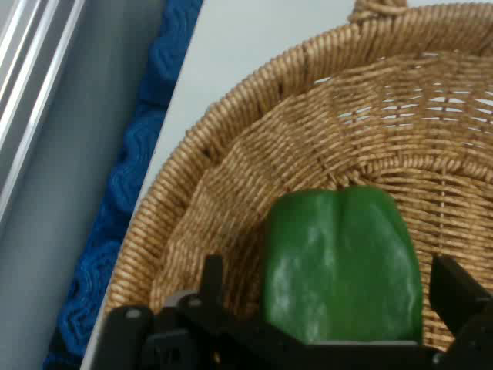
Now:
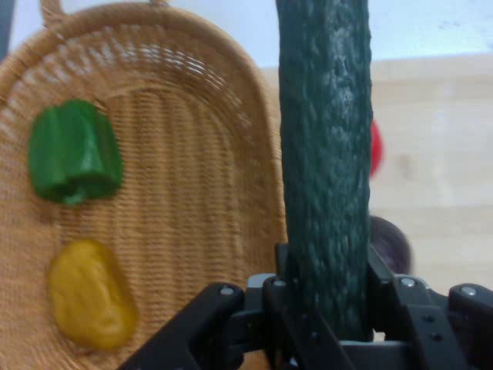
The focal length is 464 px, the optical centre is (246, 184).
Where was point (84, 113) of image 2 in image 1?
[395, 226]
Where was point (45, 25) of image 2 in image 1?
[351, 16]
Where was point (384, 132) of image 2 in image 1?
out of view
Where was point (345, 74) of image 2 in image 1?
out of view
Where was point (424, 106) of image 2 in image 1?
out of view
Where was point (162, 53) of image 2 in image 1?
out of view
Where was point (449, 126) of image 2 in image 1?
out of view
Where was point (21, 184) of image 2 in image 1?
hidden
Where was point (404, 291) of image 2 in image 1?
on the gripper
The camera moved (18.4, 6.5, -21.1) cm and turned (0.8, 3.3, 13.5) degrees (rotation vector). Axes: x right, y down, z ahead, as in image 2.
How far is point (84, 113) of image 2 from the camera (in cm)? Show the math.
In image 1: (395, 226)
Lens distortion: small
With the camera's turn undone = (395, 226) rotated by (-0.8, -3.3, -13.5) degrees = (373, 199)
Disparity in x = 373 − 84 = 289 px
Pixels from centre = 373 − 246 = 127 px
Depth = (focal length × move right − pixels from centre × move ahead) / disparity = (464 × 18.4 − 127 × (-21.1)) / 289 = (8537.6 − (-2679.7)) / 289 = 11217.3 / 289 = 38.8 cm
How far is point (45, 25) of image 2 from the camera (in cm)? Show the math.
In image 1: (351, 16)
Lens distortion: small
With the camera's turn undone = (351, 16) rotated by (-0.8, -3.3, -13.5) degrees = (282, 8)
Disparity in x = 282 − 45 = 237 px
Pixels from centre = 282 − 246 = 36 px
Depth = (focal length × move right − pixels from centre × move ahead) / disparity = (464 × 18.4 − 36 × (-21.1)) / 237 = (8537.6 − (-759.6)) / 237 = 9297.2 / 237 = 39.2 cm
